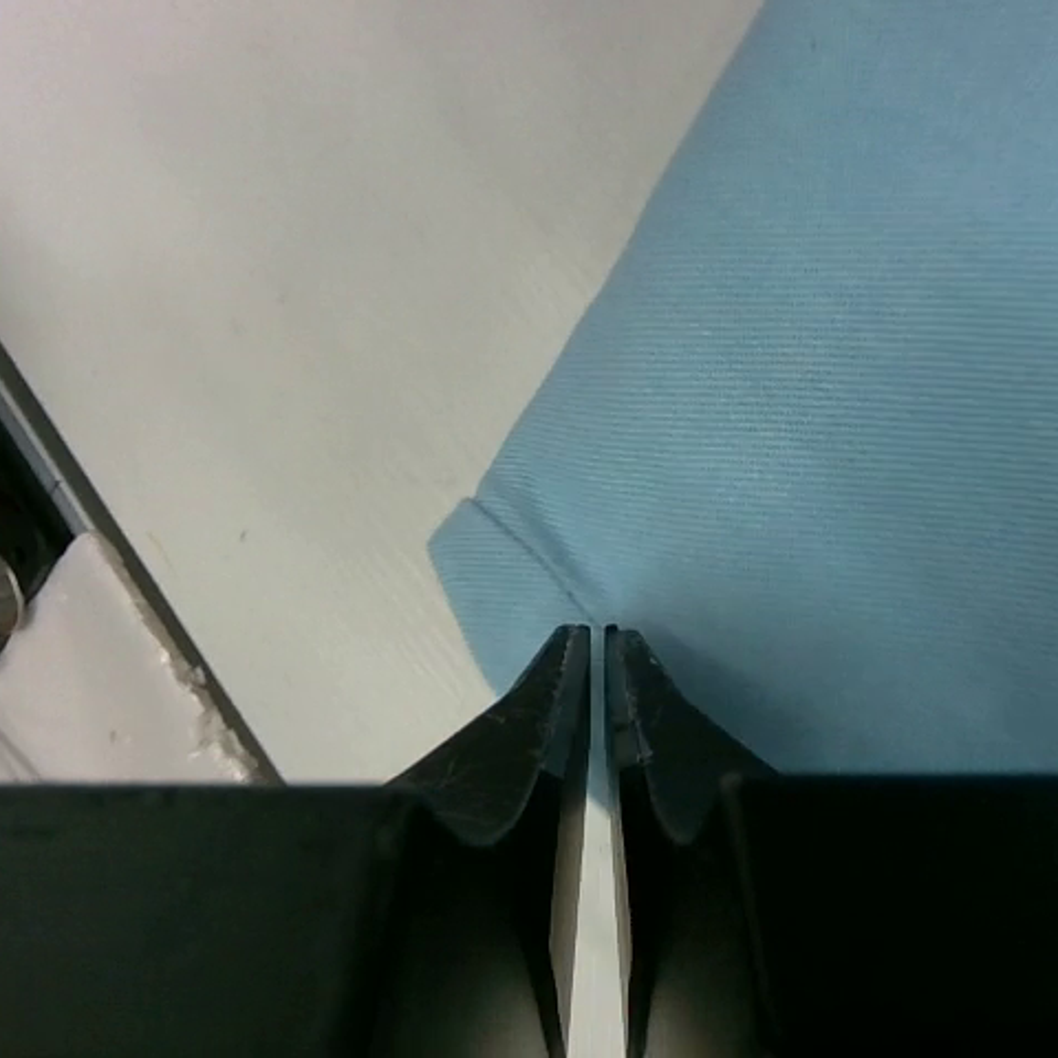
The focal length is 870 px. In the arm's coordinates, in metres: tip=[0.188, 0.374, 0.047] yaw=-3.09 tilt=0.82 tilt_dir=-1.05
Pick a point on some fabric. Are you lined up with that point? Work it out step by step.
Fabric: pixel (918, 424)
Where the gripper would land if lowered vertically: (640, 620)
Error right in the picture ~ 0.049 m
Error up in the picture ~ 0.038 m
Picture right, in the arm's axes = (cos(yaw), sin(yaw)) = (cos(-3.09), sin(-3.09)) = (-0.999, -0.052)
Picture up, in the arm's axes = (-sin(yaw), cos(yaw)) = (0.052, -0.999)
Move = error right * picture right + error up * picture up = 0.049 * (-0.999, -0.052) + 0.038 * (0.052, -0.999) = (-0.047, -0.041) m
New position = tip + move = (0.188, 0.374) + (-0.047, -0.041) = (0.141, 0.333) m
Length of the move = sqrt((-0.047)**2 + (-0.041)**2) = 0.062 m
Lined up (within 0.02 m)? 0.062 >= 0.02, so no
